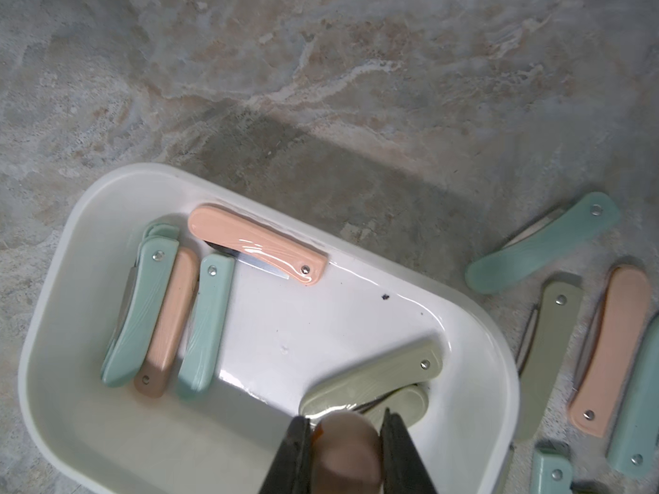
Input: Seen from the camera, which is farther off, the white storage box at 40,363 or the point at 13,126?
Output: point at 13,126
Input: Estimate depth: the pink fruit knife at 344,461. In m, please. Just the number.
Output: 0.084
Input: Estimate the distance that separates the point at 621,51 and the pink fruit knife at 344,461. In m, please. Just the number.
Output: 0.272
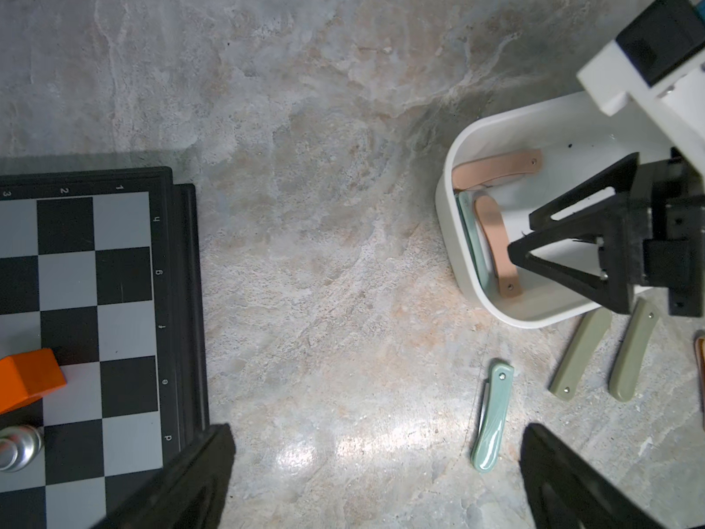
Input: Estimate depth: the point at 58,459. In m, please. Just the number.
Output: 0.232
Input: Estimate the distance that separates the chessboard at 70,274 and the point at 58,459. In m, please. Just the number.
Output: 0.128
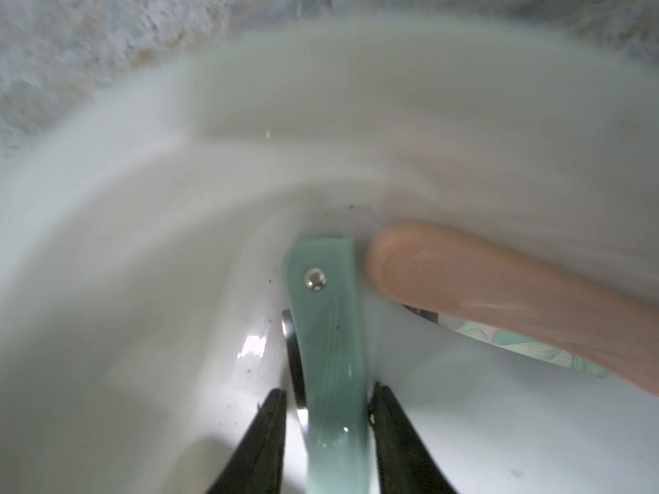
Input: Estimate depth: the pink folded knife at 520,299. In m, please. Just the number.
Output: 0.078
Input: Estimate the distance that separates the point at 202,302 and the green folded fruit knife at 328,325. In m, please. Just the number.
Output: 0.041
